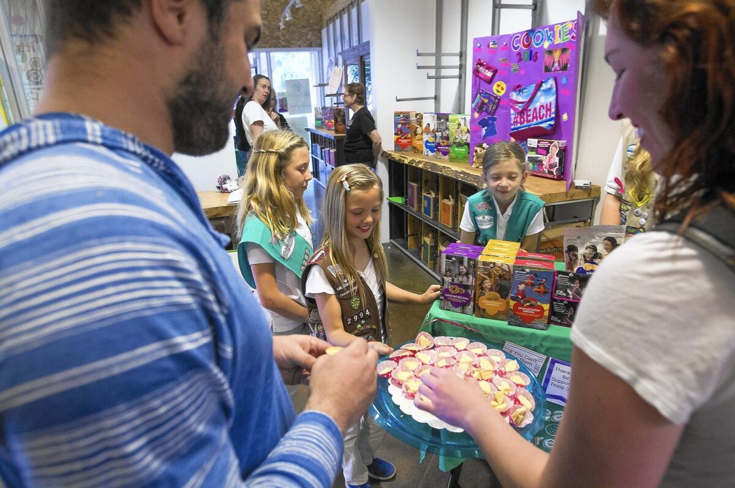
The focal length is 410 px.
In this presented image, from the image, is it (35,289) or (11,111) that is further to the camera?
(11,111)

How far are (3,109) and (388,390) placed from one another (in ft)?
8.73

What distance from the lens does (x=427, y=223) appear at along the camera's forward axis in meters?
4.41

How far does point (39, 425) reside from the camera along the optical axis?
384mm

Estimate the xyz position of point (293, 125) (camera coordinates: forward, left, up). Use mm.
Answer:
(11094, 2005, 3212)

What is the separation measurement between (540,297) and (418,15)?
428 cm

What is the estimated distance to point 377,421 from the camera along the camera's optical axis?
47.5 inches

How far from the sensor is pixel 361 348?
2.82ft

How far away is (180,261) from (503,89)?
354 centimetres

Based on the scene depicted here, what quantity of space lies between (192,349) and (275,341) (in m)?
0.59

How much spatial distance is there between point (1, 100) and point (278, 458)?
9.20 ft

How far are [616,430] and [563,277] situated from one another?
45.3 inches

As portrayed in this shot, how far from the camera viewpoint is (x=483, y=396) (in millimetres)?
912

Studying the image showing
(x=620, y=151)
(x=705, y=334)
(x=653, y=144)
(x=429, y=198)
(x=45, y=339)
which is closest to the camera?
(x=45, y=339)

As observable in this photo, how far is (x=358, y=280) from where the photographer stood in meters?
1.75

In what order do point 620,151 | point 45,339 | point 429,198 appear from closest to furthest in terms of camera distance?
point 45,339 → point 620,151 → point 429,198

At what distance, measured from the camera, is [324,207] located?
6.40ft

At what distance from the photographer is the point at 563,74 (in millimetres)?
2877

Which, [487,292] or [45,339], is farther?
[487,292]

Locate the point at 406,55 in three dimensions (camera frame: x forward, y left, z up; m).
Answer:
(4.88, -0.46, 2.25)

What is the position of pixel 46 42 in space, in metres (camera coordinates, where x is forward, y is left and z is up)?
(0.52, 0.41, 0.26)

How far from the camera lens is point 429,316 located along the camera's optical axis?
1.84 metres

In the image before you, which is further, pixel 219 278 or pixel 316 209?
pixel 316 209
